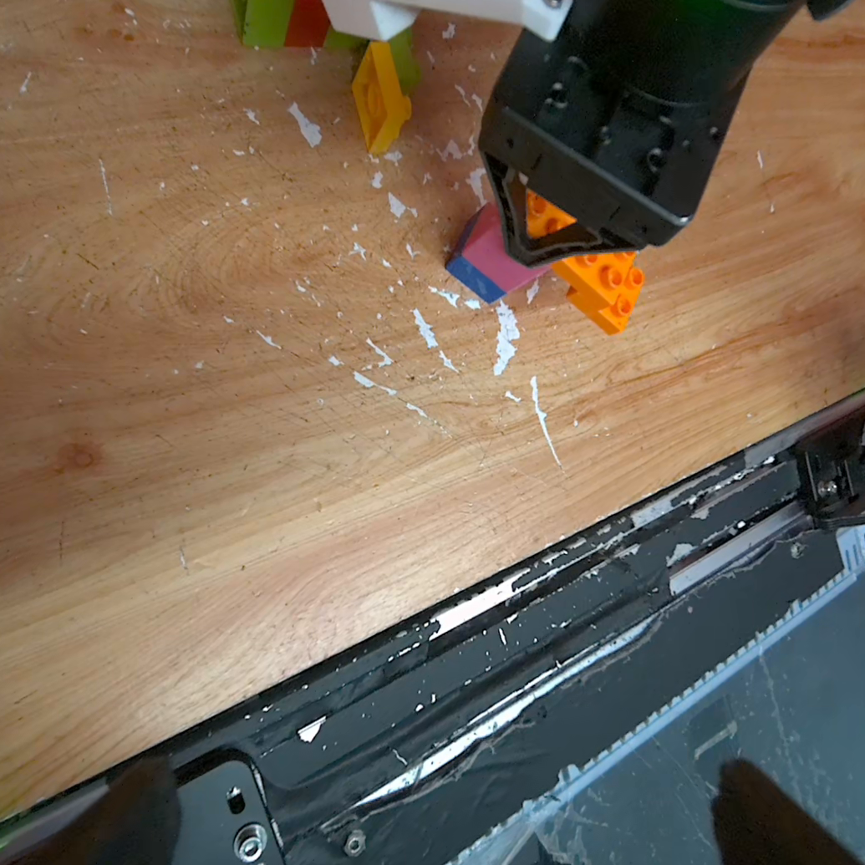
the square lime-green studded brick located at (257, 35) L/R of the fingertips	Left
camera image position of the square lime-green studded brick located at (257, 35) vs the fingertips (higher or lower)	Higher
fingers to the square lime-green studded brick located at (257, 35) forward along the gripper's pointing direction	9.7 inches
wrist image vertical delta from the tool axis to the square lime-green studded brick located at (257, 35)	Up: 5.4 inches
